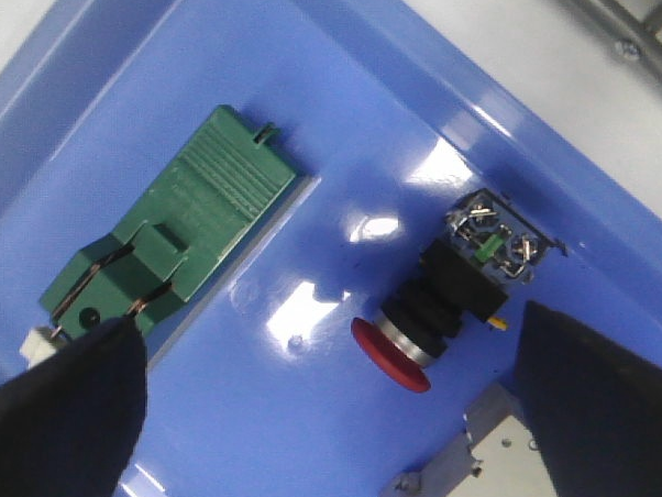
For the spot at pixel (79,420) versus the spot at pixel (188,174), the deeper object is the spot at pixel (188,174).
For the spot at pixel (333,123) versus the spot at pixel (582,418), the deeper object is the spot at pixel (333,123).
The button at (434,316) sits 200 millimetres from the camera.
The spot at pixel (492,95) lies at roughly 194 millimetres from the camera.
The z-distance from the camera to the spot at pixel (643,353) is 218 millimetres.
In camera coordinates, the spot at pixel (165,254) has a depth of 210 millimetres.
